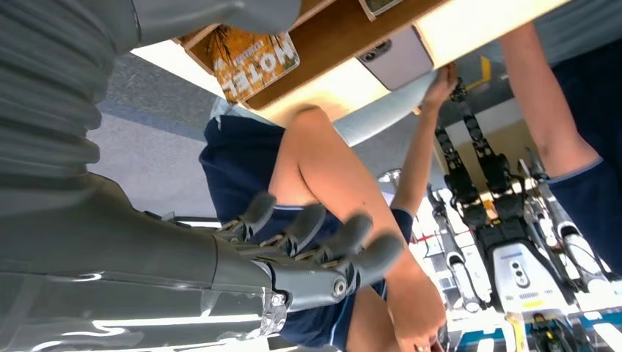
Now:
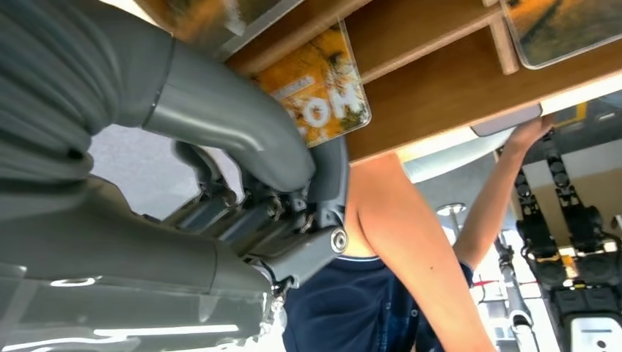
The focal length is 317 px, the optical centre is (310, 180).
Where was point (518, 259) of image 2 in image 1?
[450, 210]
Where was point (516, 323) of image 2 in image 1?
[452, 262]
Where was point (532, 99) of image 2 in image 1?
[385, 35]
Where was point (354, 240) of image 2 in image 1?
[298, 189]
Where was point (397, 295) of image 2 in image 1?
hidden
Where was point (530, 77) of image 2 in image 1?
[383, 21]
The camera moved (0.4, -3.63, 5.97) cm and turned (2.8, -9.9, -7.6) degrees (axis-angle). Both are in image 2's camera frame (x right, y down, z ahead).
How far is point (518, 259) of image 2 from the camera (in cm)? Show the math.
Same point in image 1: (450, 210)
Lens distortion: small
Corrected for the turn = (450, 210) rotated by (-2.8, 9.9, 7.6) degrees = (516, 254)
Disparity in y = 254 - 259 = -5 px, too small to triangulate
Estimated depth ~ 214.4 cm
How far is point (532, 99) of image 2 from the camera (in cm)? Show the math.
Same point in image 1: (385, 35)
Lens distortion: small
Corrected for the turn = (385, 35) rotated by (-2.8, 9.9, 7.6) degrees = (462, 60)
Disparity in x = 462 - 532 = -70 px
Pixels from centre = 462 - 310 = 152 px
Depth = (focal length * move right - pixels from centre * move ahead) / disparity = (317 * 0.4 - 152 * 5.97) / (-70) = (126.8 - 907.44) / (-70) = -780.64 / (-70) = 11.2 cm
